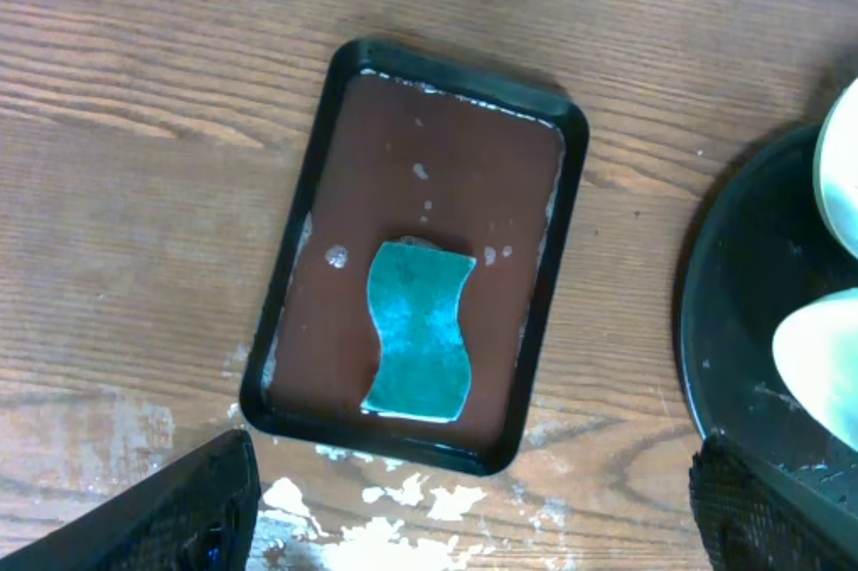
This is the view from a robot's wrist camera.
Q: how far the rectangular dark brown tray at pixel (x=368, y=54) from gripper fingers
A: 35.9 cm
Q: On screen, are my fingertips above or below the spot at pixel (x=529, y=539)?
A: Above
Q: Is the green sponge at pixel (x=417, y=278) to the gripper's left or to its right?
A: Left
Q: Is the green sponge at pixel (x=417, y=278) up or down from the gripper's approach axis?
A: Down
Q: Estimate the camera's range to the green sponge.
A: 37.9 cm
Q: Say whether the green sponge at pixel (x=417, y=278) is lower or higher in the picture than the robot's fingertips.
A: Higher
